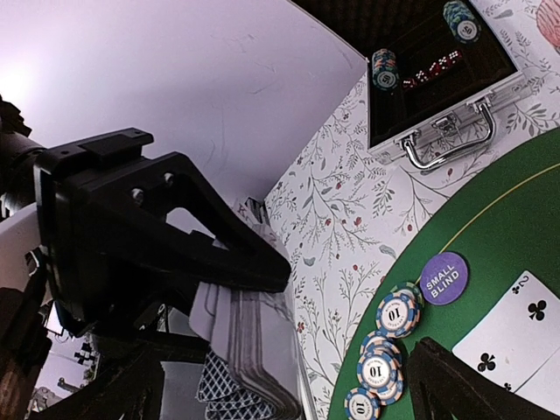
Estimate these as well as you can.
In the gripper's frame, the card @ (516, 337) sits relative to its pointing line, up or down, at six centimetres down.
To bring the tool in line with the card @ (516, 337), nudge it right.
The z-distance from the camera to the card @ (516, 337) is fifteen centimetres.
